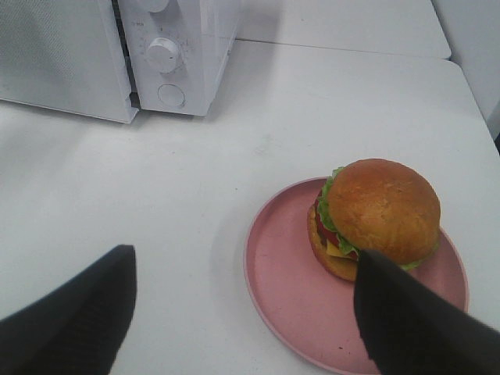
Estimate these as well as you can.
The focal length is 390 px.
**How much lateral travel brings the tool tip in line with the burger at [378, 212]?**
right 4.2 inches

**Do we move right or left to line up with the round pink plate at [289, 274]?**
right

**Depth to the round pink plate at [289, 274], please.**
14.9 inches

**In gripper-forward terms, how far away is the burger at [378, 212] from the tips?**
6.9 inches

